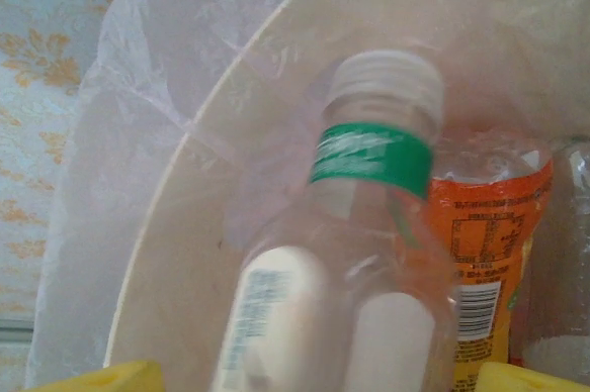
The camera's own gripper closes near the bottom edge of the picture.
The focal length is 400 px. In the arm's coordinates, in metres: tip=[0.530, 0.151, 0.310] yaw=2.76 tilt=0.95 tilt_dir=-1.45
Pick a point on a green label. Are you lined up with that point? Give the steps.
Green label: pixel (376, 153)
Spot straight below the gripper: (459, 375)
Error right in the image: about 0.013 m (as if seen from straight overhead; perspective puts the point's pixel left of the landing spot)
Error up in the image: about 0.062 m
Image right, in the arm's axes = (cos(yaw), sin(yaw)) = (cos(2.76), sin(2.76)) = (-0.928, 0.372)
Image up, in the arm's axes = (-sin(yaw), cos(yaw)) = (-0.372, -0.928)
Move = error right * image right + error up * image up = 0.013 * (-0.928, 0.372) + 0.062 * (-0.372, -0.928) = (-0.035, -0.053) m
Target = tip + move = (0.530, 0.151) + (-0.035, -0.053) = (0.495, 0.098) m
Distance to move = sqrt((-0.035)^2 + (-0.053)^2) = 0.064 m
Lined up (within 0.02 m)? 0.064 >= 0.02, so no
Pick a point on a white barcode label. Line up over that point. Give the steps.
White barcode label: pixel (478, 305)
Spot straight below the gripper: (459, 375)
Error right in the image: about 0.018 m
Error up in the image: about 0.029 m
Image right, in the arm's axes = (cos(yaw), sin(yaw)) = (cos(2.76), sin(2.76)) = (-0.928, 0.372)
Image up, in the arm's axes = (-sin(yaw), cos(yaw)) = (-0.372, -0.928)
Move = error right * image right + error up * image up = 0.018 * (-0.928, 0.372) + 0.029 * (-0.372, -0.928) = (-0.027, -0.020) m
Target = tip + move = (0.530, 0.151) + (-0.027, -0.020) = (0.503, 0.131) m
Distance to move = sqrt((-0.027)^2 + (-0.020)^2) = 0.034 m
Lined up to begin with (within 0.02 m)? 0.034 >= 0.02, so no
